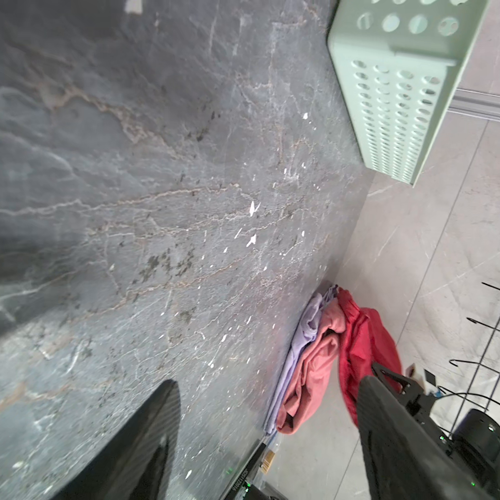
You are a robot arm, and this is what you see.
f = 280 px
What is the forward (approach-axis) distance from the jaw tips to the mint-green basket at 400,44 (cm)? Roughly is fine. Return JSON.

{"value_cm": 13}

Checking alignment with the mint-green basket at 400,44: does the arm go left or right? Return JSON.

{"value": "right"}

